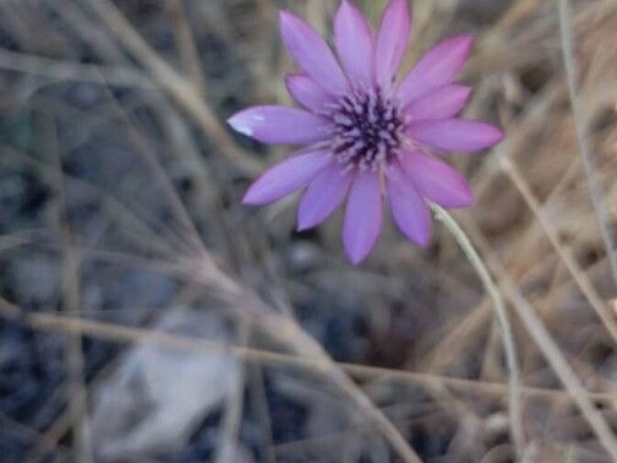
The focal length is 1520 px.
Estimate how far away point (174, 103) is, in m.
0.340
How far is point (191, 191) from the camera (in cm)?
33.3
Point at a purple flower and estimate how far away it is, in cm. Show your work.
Pixel: (366, 126)
Opposite edges: (359, 261), (364, 16)
Apparent span = sqrt((364 - 359)**2 + (261 - 16)**2) = 245 px
Actual span ~ 3.9 cm
Depth = focal length * actual span / apparent span = 1520 * 3.9 / 245 = 24.2 cm
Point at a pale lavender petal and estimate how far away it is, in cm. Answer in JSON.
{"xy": [392, 39], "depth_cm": 23.7}
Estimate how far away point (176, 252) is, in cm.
32.3
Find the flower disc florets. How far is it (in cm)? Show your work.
Pixel: (366, 129)
Opposite edges: (361, 169), (371, 88)
Apparent span = sqrt((371 - 361)**2 + (169 - 88)**2) = 82 px
Actual span ~ 1.3 cm
Depth = focal length * actual span / apparent span = 1520 * 1.3 / 82 = 24.1 cm
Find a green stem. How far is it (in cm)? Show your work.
Pixel: (502, 323)
Opposite edges: (443, 208), (522, 456)
Apparent span = sqrt((522 - 443)**2 + (456 - 208)**2) = 260 px
Actual span ~ 3.8 cm
Depth = focal length * actual span / apparent span = 1520 * 3.8 / 260 = 22.2 cm
